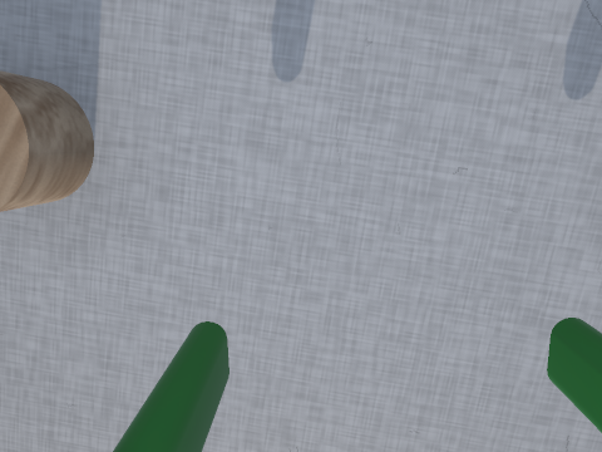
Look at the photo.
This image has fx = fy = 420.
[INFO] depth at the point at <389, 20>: 14.3cm
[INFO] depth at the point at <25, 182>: 13.0cm
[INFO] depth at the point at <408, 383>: 16.7cm
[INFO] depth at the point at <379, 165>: 15.2cm
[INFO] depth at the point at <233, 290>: 16.5cm
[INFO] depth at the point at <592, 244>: 15.1cm
